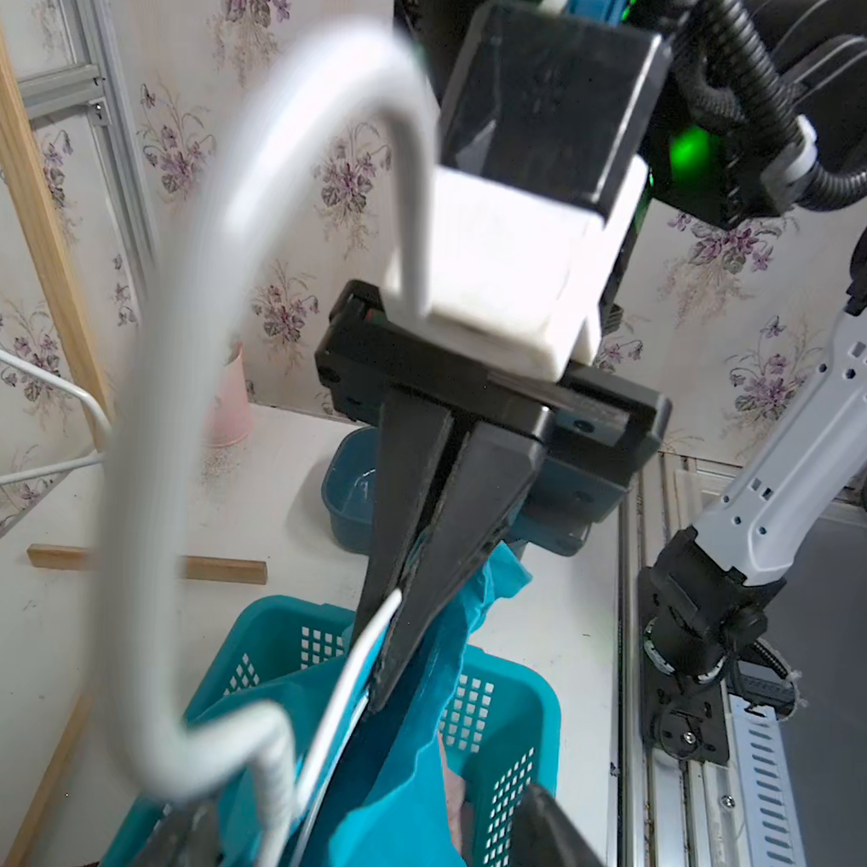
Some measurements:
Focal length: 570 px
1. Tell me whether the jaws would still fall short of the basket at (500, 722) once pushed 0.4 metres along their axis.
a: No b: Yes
a: No
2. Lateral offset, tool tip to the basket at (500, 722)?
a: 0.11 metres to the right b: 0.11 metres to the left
a: 0.11 metres to the right
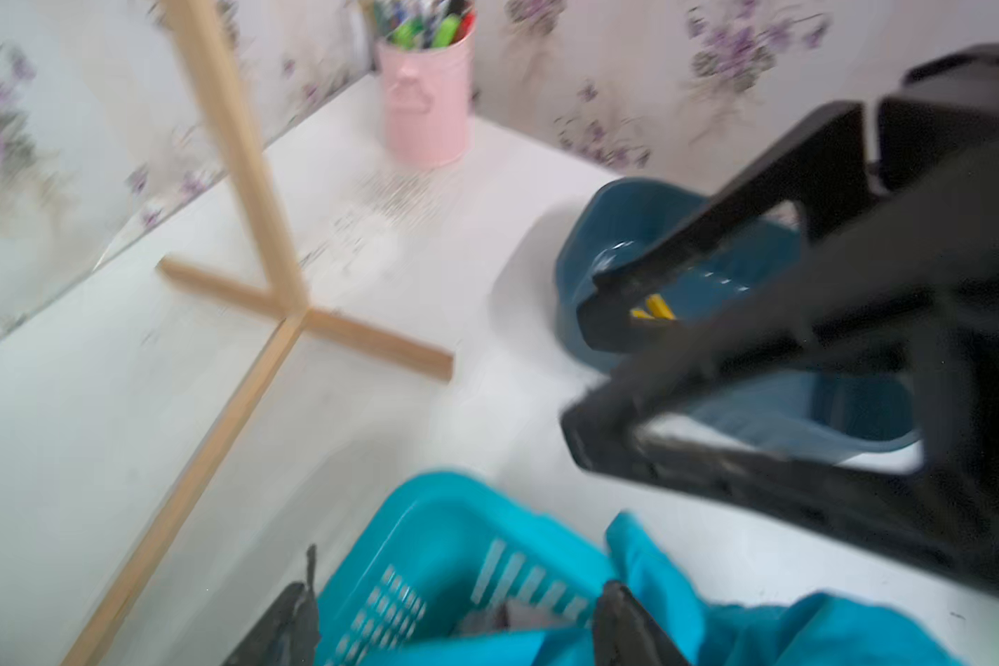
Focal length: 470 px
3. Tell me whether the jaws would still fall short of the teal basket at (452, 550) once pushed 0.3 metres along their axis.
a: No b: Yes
a: No
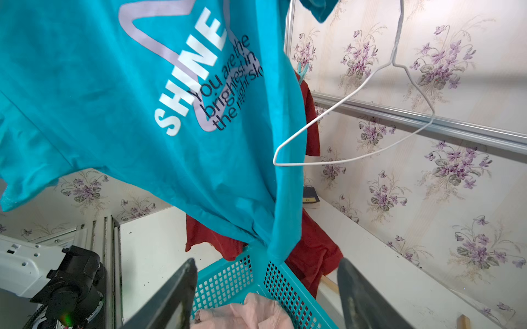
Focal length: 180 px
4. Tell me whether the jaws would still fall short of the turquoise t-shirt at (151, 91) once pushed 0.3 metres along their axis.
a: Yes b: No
b: No
